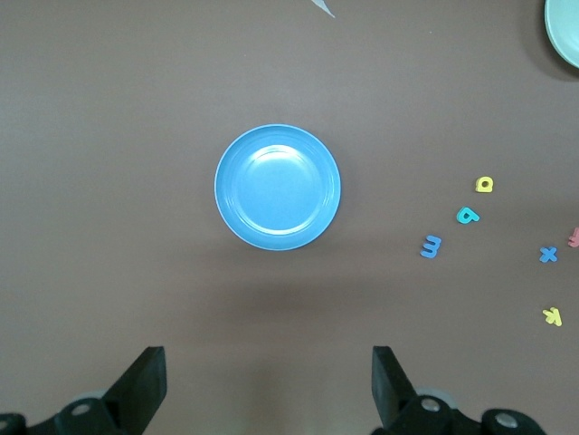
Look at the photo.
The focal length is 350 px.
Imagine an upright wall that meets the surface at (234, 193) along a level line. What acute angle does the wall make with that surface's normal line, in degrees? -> 24°
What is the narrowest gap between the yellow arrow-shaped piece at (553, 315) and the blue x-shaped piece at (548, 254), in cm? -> 8.2 cm
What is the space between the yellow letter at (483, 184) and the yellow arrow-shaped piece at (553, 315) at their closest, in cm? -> 23.2 cm
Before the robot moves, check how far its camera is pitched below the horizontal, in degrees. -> 81°
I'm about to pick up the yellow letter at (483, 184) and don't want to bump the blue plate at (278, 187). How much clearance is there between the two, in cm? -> 22.0 cm
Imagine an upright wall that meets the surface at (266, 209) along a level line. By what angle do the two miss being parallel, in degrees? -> 88°
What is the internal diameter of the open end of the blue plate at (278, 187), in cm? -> 18.4 cm
